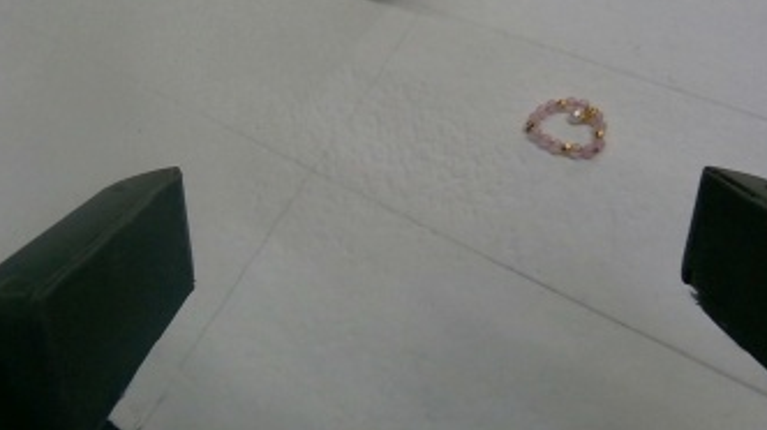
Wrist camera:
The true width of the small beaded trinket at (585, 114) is 2.9 centimeters.
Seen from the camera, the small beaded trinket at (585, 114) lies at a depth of 19.3 centimeters.
